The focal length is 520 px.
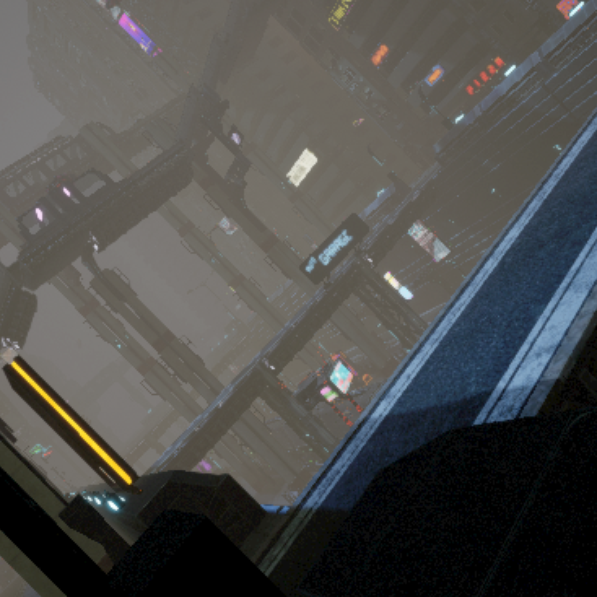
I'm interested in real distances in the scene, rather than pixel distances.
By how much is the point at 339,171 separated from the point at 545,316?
69576mm

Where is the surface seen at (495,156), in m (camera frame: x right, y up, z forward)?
(16.59, 11.98, 47.41)

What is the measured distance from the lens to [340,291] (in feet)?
144

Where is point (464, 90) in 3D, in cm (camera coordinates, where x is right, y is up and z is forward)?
(1723, 2189, 5862)

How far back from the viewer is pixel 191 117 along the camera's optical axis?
49.3 metres

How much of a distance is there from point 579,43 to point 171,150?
31925 mm

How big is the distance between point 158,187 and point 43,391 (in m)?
37.6

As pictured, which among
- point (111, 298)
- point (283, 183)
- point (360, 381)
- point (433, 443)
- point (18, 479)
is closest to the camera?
point (433, 443)

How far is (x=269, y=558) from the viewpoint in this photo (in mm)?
8743

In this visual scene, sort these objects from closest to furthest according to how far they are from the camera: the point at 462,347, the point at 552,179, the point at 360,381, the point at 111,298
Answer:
the point at 462,347 < the point at 552,179 < the point at 111,298 < the point at 360,381

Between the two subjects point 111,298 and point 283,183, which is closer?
point 111,298

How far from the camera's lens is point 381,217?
60.3 meters

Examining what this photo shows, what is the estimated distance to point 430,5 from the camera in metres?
52.7

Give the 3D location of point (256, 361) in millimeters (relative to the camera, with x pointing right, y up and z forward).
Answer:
(-3279, -4831, 38807)

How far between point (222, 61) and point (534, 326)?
5201 centimetres

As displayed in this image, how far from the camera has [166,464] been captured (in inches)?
1318

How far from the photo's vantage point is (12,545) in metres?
13.4

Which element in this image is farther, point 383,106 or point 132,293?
point 383,106

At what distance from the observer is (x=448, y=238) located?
5624cm

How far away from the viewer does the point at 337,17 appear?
58304 mm

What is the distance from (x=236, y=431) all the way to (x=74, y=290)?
2428 centimetres

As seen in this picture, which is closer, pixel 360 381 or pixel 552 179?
pixel 552 179

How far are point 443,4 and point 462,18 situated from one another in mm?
2387
